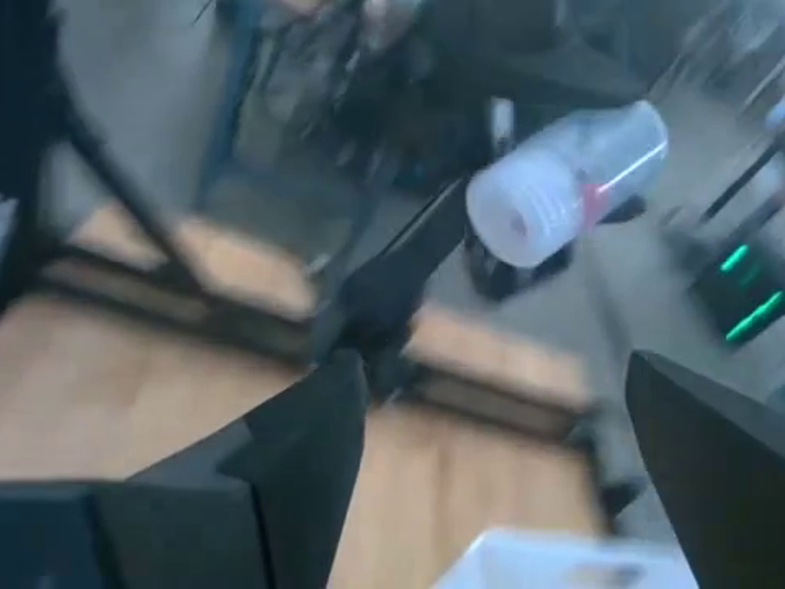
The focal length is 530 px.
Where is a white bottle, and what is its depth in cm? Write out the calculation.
Pixel: (586, 164)
Opposite edges: (539, 133), (599, 219)
Size in the image = √((599 − 539)² + (219 − 133)²) = 105 px
Actual size ≈ 3.8 cm
Depth = focal length × actual size / size in the image = 530 × 3.8 / 105 = 19.2 cm
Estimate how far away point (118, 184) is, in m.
0.474
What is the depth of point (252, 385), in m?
0.593
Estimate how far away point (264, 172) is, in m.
2.132
